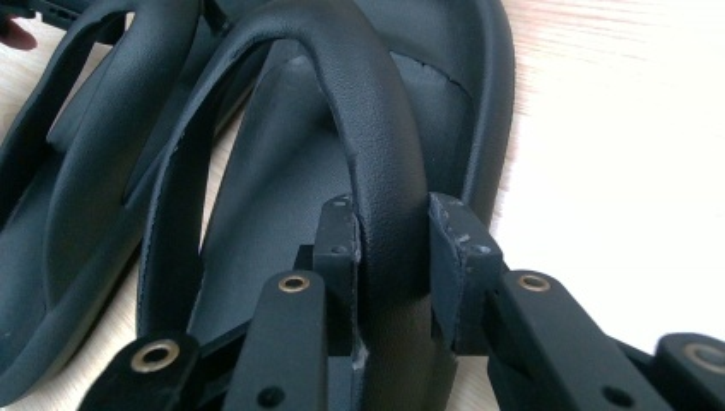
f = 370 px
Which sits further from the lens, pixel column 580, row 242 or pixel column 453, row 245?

Pixel column 580, row 242 is farther.

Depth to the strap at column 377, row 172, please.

It's roughly 8.8 centimetres from the lens.

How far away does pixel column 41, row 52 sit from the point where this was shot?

Close to 32.4 centimetres.

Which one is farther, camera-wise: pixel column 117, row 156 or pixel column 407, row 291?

My answer is pixel column 117, row 156.

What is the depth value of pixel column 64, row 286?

It's roughly 18.1 centimetres from the lens.

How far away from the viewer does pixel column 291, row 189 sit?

The camera is 16.5 centimetres from pixel column 291, row 189.

